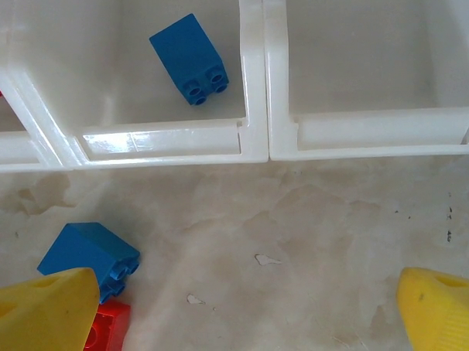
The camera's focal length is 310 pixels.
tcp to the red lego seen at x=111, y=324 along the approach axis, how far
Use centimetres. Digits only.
5.0
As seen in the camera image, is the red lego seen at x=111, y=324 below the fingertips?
yes
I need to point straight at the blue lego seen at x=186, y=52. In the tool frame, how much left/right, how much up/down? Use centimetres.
3.6 to the left, 5.6 up
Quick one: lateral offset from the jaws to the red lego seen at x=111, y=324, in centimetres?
7.9 to the left
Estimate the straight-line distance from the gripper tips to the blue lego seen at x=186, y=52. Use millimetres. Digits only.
144
